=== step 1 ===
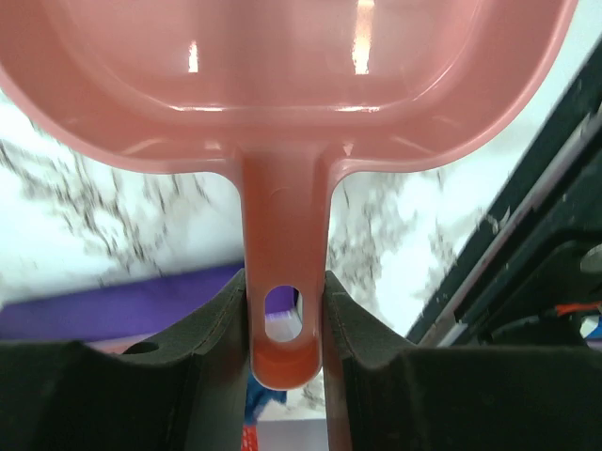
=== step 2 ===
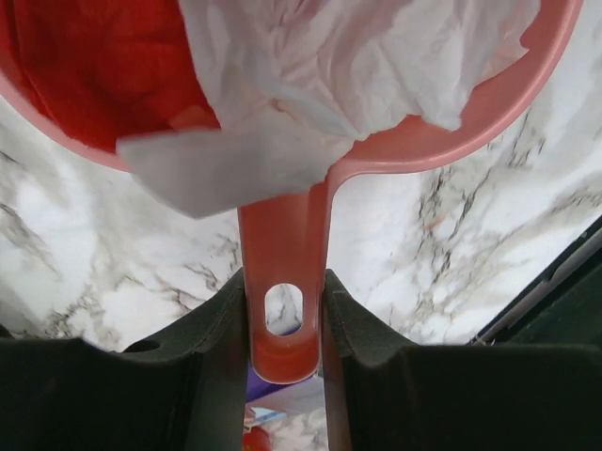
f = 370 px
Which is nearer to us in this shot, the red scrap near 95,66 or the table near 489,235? the red scrap
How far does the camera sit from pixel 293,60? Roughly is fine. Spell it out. eighty millimetres
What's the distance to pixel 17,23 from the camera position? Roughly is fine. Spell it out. eighty-seven millimetres
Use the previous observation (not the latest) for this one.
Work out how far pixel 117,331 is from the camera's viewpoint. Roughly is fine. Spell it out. one hundred ninety-two millimetres
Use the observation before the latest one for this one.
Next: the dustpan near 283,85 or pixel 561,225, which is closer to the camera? the dustpan near 283,85
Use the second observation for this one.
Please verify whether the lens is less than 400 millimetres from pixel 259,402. yes
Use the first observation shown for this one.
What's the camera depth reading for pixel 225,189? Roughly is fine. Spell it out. one hundred sixty-nine millimetres
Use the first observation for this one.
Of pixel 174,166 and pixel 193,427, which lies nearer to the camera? pixel 193,427
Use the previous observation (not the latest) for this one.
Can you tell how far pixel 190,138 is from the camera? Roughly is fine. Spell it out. one hundred six millimetres
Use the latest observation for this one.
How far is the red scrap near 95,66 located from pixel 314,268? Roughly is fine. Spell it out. eighty-two millimetres
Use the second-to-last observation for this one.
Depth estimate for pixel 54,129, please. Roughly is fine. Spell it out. eighty-nine millimetres
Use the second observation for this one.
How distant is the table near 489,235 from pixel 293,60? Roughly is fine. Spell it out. one hundred sixty-six millimetres
